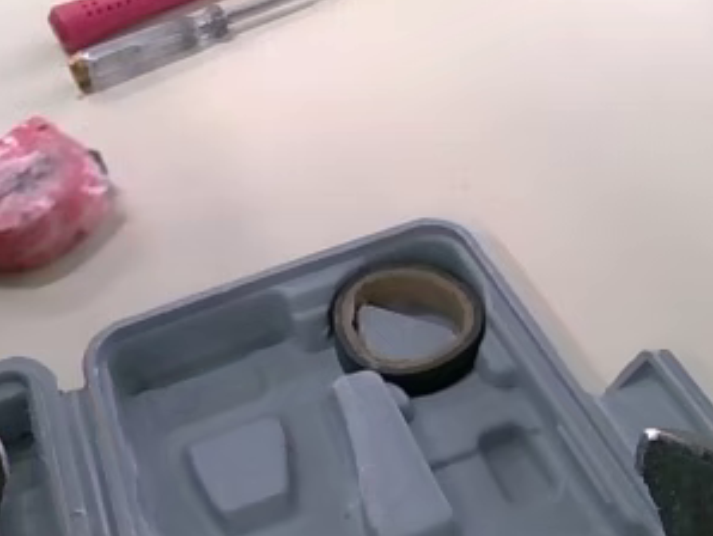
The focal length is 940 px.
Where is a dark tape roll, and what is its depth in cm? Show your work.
Location: (398, 285)
Opposite edges: (331, 330), (482, 330)
Apparent span = 482 - 331 = 151 px
Actual span ~ 4.2 cm
Distance from the camera = focal length * actual span / apparent span = 940 * 4.2 / 151 = 26.1 cm
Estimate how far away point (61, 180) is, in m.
0.330
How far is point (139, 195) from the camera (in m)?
0.343
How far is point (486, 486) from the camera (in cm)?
23.2
